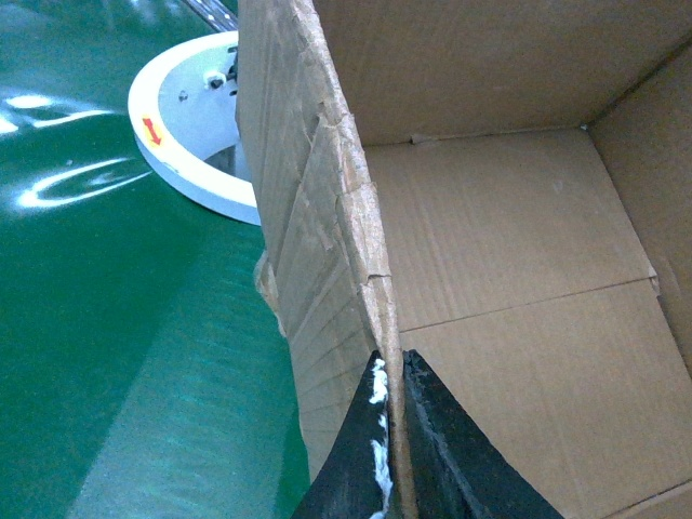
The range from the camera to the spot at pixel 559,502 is 271 mm.
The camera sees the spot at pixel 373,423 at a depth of 75 mm.
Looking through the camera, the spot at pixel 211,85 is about 779 mm away.
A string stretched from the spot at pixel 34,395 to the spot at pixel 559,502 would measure 419 mm.
